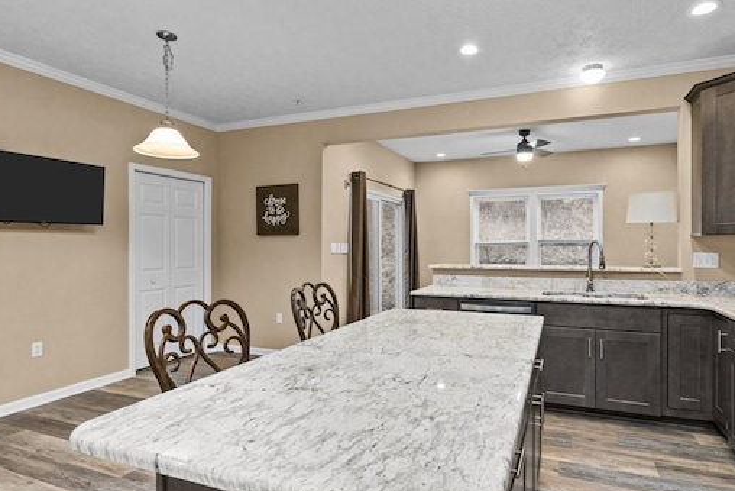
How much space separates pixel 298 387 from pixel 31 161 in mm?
3503

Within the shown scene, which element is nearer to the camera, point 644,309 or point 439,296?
point 644,309

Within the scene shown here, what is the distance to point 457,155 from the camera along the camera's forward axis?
680 centimetres

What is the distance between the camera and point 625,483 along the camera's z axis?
2.27m

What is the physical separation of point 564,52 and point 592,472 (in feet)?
9.17

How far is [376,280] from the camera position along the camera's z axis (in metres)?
5.99

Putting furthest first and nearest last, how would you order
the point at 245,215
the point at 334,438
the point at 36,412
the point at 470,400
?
the point at 245,215 → the point at 36,412 → the point at 470,400 → the point at 334,438

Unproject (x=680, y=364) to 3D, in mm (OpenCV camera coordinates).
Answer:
(2116, 800, 2889)

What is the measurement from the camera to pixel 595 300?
3.12 meters

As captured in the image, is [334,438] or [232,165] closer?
[334,438]

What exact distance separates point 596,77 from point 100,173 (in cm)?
414

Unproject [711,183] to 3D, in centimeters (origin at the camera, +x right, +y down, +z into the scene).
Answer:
(239, -43, 301)

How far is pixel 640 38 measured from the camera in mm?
2991

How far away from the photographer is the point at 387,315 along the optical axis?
246 cm

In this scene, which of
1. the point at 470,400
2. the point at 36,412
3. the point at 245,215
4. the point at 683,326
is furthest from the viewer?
the point at 245,215

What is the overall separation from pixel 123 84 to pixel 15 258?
66.3 inches

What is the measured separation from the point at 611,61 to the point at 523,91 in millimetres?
726

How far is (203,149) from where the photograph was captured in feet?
17.3

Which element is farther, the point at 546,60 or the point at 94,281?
the point at 94,281

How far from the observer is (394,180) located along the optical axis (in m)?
6.59

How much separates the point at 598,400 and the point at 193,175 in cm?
445

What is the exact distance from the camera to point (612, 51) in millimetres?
3200

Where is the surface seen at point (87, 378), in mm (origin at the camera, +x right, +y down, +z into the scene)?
(-2436, 1172, 4125)
